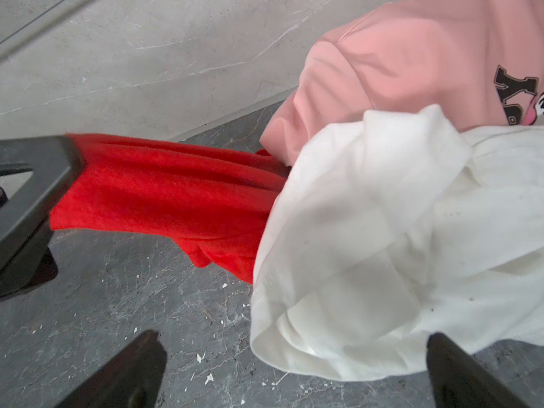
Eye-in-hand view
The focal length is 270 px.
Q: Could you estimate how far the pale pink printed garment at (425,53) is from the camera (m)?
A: 0.191
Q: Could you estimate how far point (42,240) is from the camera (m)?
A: 0.127
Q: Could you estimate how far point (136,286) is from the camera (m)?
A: 0.410
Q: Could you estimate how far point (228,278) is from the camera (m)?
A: 0.345
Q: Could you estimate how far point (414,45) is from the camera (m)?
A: 0.194
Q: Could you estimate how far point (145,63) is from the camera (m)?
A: 0.419
